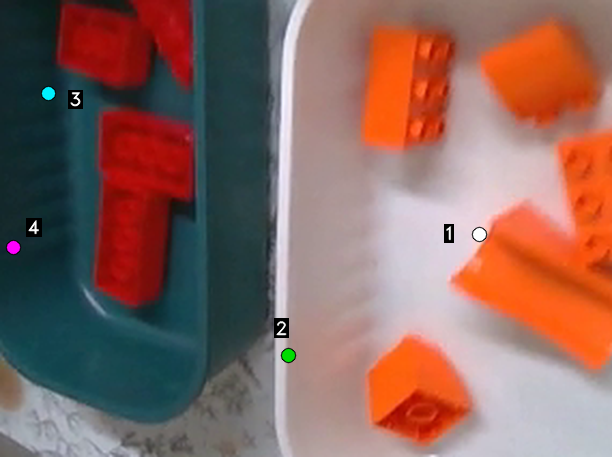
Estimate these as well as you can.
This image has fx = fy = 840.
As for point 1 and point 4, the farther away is point 4.
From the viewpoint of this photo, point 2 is 13.8 inches away.
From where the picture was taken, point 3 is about 18.3 inches away.
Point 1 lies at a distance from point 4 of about 10.3 inches.
